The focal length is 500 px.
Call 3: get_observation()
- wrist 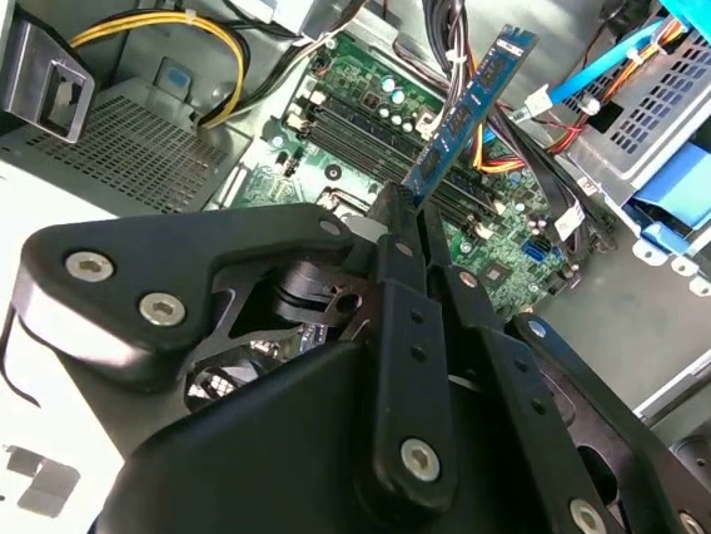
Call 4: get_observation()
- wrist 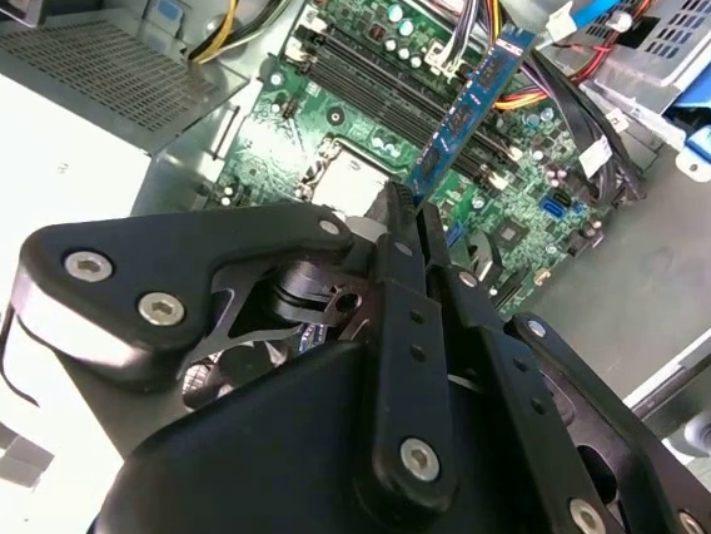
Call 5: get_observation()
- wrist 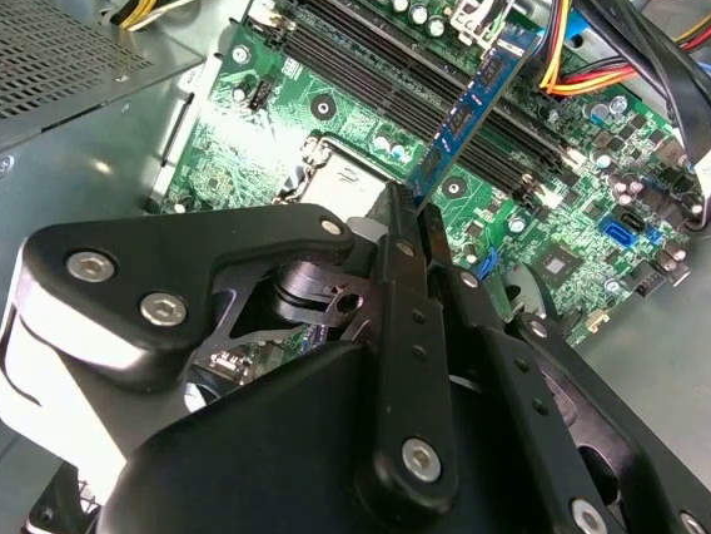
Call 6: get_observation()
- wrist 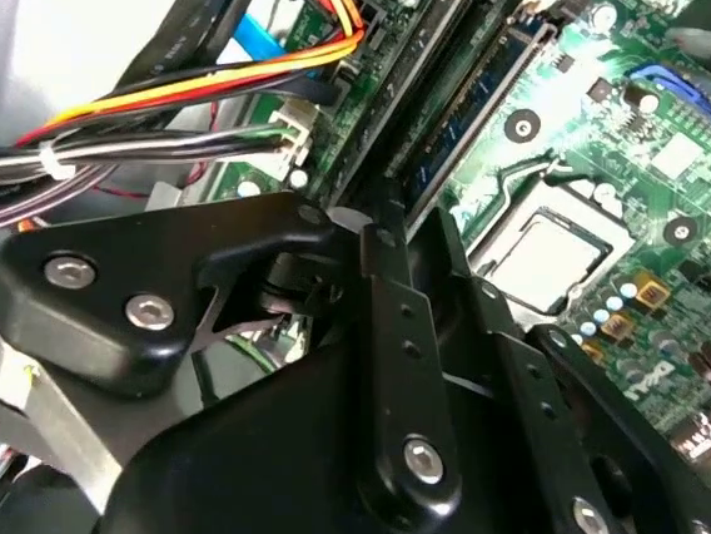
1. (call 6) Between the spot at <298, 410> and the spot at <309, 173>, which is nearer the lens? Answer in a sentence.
The spot at <298, 410> is closest.
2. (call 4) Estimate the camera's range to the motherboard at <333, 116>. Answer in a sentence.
It's 13 in away.
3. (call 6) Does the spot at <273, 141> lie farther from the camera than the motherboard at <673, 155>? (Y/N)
N
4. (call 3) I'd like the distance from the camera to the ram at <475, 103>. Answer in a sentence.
It's roughly 6 in from the lens.
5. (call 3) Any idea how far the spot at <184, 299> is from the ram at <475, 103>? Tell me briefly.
Close to 5 in.
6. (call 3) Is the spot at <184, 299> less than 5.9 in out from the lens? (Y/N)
Y
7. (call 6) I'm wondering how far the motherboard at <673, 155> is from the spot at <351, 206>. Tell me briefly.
~4 in
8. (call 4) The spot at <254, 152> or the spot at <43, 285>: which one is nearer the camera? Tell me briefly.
Should be the spot at <43, 285>.
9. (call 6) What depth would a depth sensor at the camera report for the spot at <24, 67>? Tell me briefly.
Close to 7 in.
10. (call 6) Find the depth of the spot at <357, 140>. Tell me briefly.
Estimated at 6 in.
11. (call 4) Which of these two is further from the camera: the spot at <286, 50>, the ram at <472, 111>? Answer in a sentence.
The spot at <286, 50>, it's more distant.
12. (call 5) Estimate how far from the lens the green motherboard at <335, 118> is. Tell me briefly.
9 in, roughly.
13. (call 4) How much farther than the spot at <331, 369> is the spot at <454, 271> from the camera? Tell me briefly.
About 2 in further away.
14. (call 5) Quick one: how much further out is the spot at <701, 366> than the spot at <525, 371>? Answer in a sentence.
It's 5 in farther away.
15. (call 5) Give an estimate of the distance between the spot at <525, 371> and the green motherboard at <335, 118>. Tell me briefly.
approx 7 in
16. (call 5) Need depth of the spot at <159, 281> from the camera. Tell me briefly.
Depth: 3 in.
